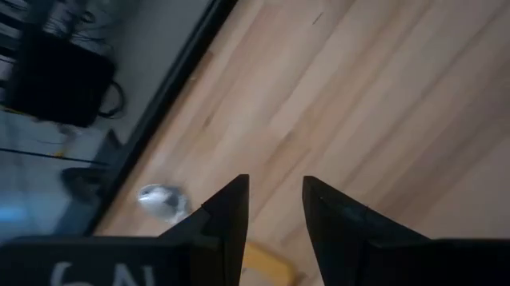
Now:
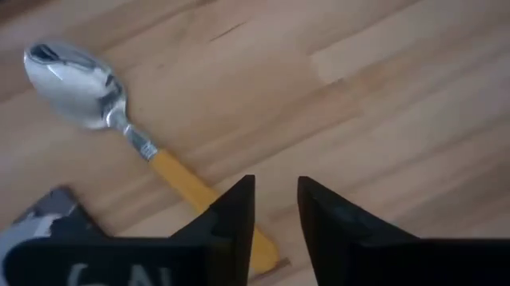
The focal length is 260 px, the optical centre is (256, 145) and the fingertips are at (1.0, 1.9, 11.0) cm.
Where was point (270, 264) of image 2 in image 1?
[287, 283]
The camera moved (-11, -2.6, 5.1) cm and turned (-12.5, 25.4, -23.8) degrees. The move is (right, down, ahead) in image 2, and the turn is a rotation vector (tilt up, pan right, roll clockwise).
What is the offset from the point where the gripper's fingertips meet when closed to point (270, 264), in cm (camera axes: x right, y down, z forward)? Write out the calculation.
Same point in image 1: (287, 283)
Lens distortion: small
Without the rotation = (287, 283) rotated by (12.5, -25.4, 23.8) degrees = (125, 203)
Parallax in x = 125 - 270 = -145 px
Pixels from centre = 125 - 256 = -131 px
Depth = (focal length · move right - pixels from centre · move ahead) / parallax = (260 · (-11) - (-131) · 5.1) / (-145) = (-2860 - (-668.1)) / (-145) = -2191.9 / (-145) = 15.1 cm
Right of the camera = (x - centre x) · depth / focal length = (270 - 256) · 15.1 / 260 = 0.8 cm
Down from the camera = (y - centre y) · depth / focal length = (264 - 145) · 15.1 / 260 = 6.9 cm
Offset = (right, down, depth) - fingertips = (0.8, 6.9, 15.1) - (1.0, 1.9, 11.0) = (-0.2, 5.0, 4.1) cm
If I closed now, would that point be between the fingertips? no
